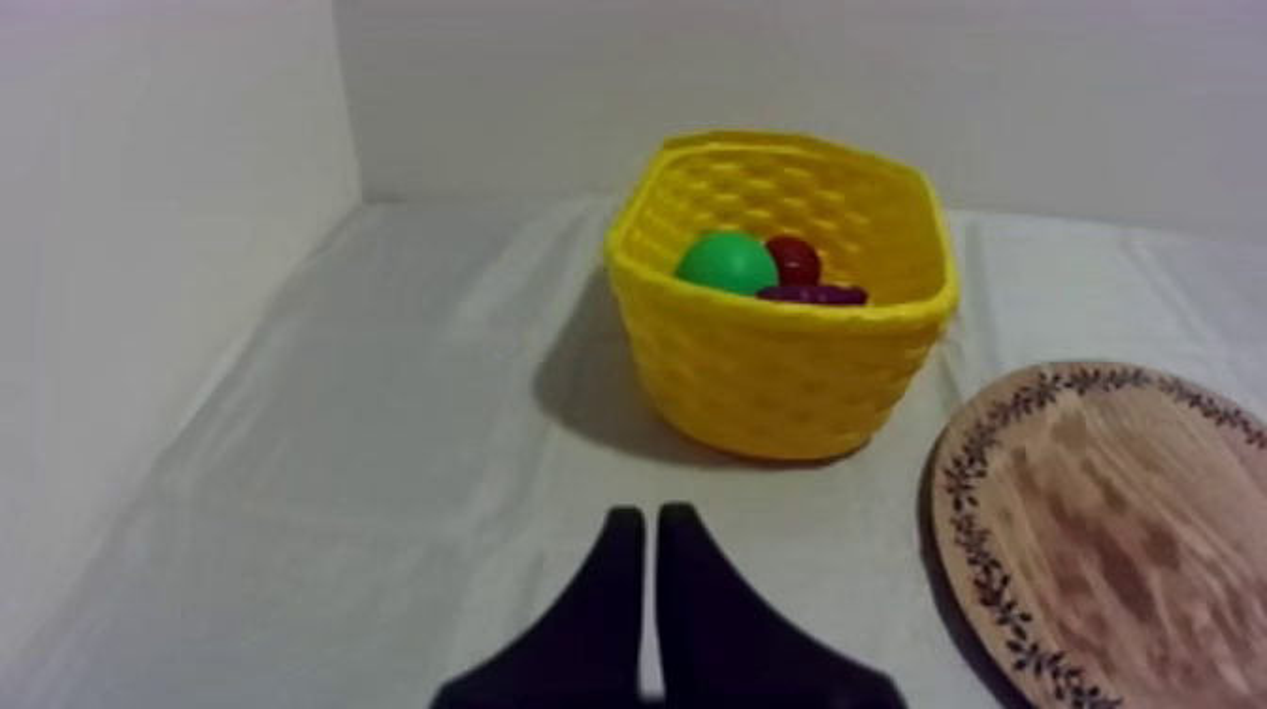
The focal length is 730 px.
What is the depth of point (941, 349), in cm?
46.4
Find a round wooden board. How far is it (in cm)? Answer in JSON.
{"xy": [1132, 530], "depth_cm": 31.6}
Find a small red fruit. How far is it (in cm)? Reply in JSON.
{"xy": [794, 255], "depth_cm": 49.9}
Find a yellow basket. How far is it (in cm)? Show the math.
Pixel: (781, 387)
Edges: (613, 288), (956, 305)
Size in pixels = √((956 − 613)² + (305 − 288)²) = 343 px
True size ≈ 16.9 cm
Distance from the camera = focal length × true size / size in pixels = 730 × 16.9 / 343 = 36.0 cm
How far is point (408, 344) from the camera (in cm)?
51.8
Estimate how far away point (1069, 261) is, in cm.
55.5
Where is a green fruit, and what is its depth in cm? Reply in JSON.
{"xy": [728, 264], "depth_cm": 45.0}
